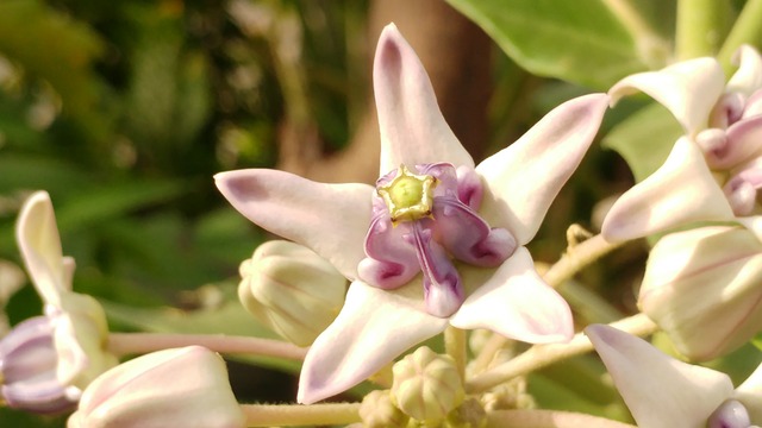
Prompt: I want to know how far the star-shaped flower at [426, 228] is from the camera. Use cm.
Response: 16.7 cm.

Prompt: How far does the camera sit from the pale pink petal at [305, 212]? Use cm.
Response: 16.3 cm.

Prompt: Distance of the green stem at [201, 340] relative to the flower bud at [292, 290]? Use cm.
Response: 1.6 cm.

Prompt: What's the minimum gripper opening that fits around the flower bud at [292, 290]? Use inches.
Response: 0.4 in.

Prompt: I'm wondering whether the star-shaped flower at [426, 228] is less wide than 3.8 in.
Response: Yes.

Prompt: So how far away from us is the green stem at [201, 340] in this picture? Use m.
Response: 0.180 m.

